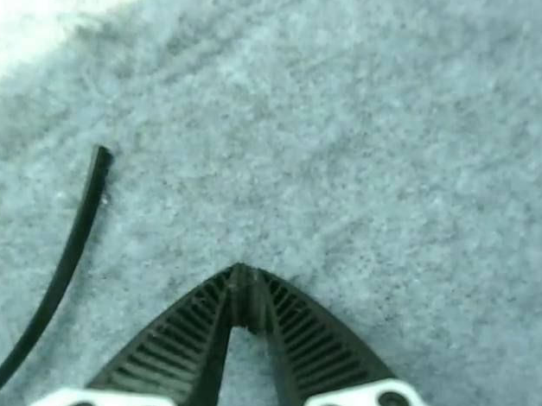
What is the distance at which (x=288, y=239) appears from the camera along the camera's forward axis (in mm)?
115

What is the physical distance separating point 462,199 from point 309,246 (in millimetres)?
45

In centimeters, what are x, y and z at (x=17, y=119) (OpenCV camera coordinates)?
(-7.6, -2.5, 12.0)

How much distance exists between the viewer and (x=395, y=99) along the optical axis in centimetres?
10.7

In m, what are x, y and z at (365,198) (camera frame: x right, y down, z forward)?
(0.027, -0.001, 0.111)

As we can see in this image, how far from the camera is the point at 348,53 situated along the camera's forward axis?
10.7cm

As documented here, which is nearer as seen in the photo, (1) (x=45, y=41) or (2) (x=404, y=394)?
(2) (x=404, y=394)

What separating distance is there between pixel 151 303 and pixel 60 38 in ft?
0.273

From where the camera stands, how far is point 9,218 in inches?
4.89

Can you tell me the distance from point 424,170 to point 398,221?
0.016 m

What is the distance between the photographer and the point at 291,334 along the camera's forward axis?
0.094 metres

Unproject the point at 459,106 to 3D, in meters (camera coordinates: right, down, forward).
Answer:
(0.051, -0.026, 0.106)

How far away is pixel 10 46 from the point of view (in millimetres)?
117

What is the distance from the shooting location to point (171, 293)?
122mm

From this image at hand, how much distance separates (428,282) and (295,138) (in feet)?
0.187

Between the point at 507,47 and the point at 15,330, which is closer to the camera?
the point at 507,47

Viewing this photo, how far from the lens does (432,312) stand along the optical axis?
0.374 feet

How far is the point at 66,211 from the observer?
0.122m

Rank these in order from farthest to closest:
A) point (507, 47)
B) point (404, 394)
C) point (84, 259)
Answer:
point (84, 259) > point (507, 47) > point (404, 394)

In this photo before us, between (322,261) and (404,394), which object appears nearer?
(404,394)

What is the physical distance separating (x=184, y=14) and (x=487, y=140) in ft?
0.298

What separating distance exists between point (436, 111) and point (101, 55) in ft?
0.316

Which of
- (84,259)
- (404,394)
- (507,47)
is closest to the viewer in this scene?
(404,394)
